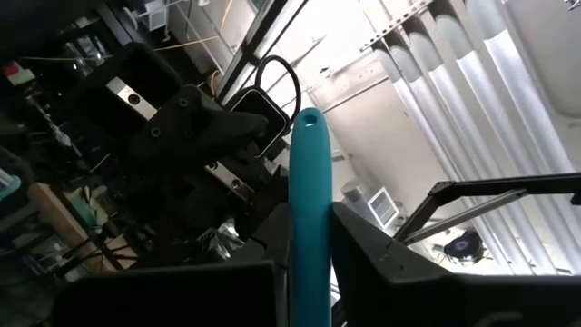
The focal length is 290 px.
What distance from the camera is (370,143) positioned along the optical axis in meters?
2.998

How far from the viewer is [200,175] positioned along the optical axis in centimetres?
20.3

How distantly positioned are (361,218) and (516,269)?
2461 mm

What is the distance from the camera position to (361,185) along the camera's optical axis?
10.572 feet

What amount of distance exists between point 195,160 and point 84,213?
1980 mm

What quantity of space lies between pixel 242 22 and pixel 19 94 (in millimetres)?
2731

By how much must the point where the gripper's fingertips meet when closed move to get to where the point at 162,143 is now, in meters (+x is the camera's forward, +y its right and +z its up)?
(0.056, -0.083, 0.032)

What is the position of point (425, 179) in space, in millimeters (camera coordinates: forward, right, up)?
(2706, 1228, -120)

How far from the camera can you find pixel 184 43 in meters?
4.686

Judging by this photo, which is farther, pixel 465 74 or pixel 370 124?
pixel 370 124

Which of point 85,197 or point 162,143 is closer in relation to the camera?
point 162,143

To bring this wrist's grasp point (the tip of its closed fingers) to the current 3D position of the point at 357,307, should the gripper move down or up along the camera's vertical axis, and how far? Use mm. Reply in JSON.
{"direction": "down", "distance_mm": 18}

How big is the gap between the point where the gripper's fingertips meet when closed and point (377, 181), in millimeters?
3310

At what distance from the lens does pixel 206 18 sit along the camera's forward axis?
3.930m

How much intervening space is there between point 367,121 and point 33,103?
389.1 cm

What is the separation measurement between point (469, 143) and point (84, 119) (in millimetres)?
1852

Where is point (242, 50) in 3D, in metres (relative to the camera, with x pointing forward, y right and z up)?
(2.343, -0.396, 0.927)

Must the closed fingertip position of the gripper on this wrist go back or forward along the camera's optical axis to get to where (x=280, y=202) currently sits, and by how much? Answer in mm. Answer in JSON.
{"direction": "forward", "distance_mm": 64}

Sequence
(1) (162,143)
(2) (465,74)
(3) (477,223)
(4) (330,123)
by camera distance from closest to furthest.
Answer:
(1) (162,143)
(2) (465,74)
(3) (477,223)
(4) (330,123)

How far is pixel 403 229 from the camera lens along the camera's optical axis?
2.635ft

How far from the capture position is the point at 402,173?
2904 millimetres

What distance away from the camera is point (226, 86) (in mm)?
2937

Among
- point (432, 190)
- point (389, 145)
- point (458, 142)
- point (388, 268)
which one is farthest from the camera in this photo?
point (389, 145)

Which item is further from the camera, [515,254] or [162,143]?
[515,254]

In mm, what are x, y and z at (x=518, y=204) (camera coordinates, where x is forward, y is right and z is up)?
(1710, 1332, -226)

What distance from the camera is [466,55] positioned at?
1.397 metres

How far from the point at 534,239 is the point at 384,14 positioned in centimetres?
157.7
